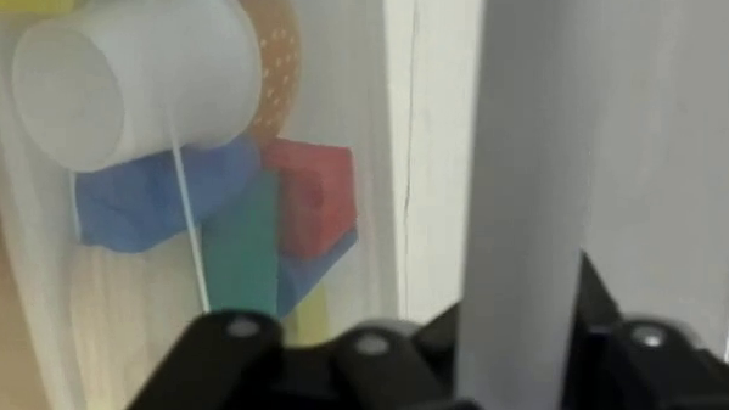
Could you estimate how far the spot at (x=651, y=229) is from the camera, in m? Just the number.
0.54
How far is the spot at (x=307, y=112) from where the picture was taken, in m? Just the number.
0.39
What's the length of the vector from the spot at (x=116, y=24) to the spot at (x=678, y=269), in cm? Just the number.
42
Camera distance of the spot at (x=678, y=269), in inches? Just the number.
21
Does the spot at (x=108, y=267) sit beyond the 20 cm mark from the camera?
Yes.
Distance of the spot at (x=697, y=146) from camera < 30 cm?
No.
